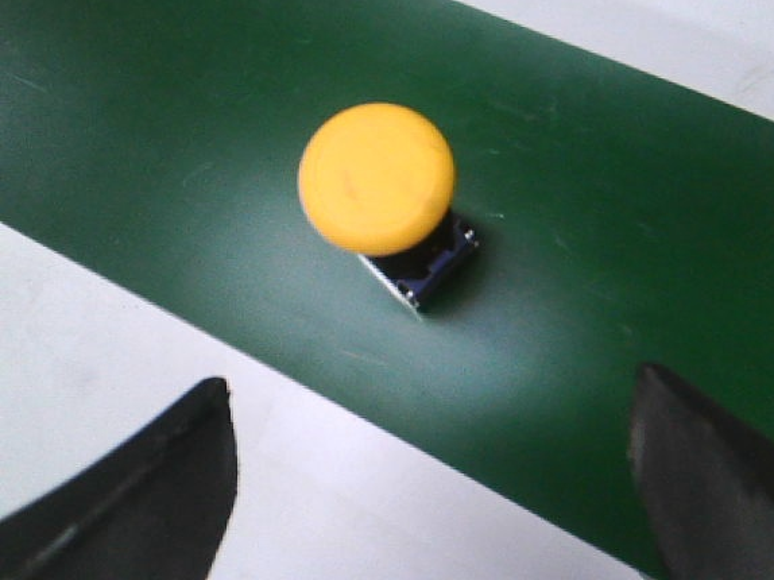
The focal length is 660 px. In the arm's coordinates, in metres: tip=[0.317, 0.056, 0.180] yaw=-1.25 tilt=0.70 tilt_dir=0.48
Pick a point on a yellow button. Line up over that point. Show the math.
Yellow button: pixel (375, 182)
Going straight down, the gripper lands at: (478, 440)
Error right in the image ≈ -0.014 m
Error up in the image ≈ 0.051 m
Image right, in the arm's axes = (cos(yaw), sin(yaw)) = (cos(-1.25), sin(-1.25)) = (0.315, -0.949)
Image up, in the arm's axes = (-sin(yaw), cos(yaw)) = (0.949, 0.315)
Move = error right · image right + error up · image up = -0.014 · (0.315, -0.949) + 0.051 · (0.949, 0.315) = (0.044, 0.029) m
New position = tip + move = (0.317, 0.056) + (0.044, 0.029) = (0.361, 0.085) m
Distance to move = √(0.044² + 0.029²) = 0.053 m
Already lined up (within 0.02 m)? 0.053 ≥ 0.02, so no
